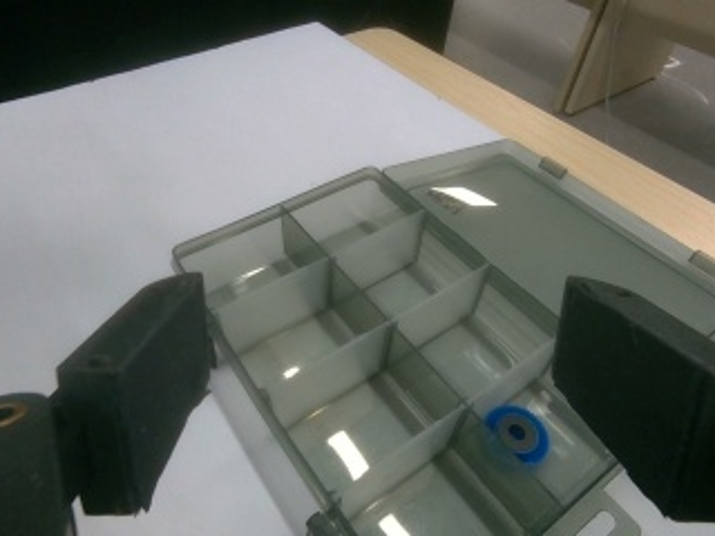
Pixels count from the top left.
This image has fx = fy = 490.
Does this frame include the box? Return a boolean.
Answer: True
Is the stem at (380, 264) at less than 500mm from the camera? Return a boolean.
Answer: There isn't a stem in this view.
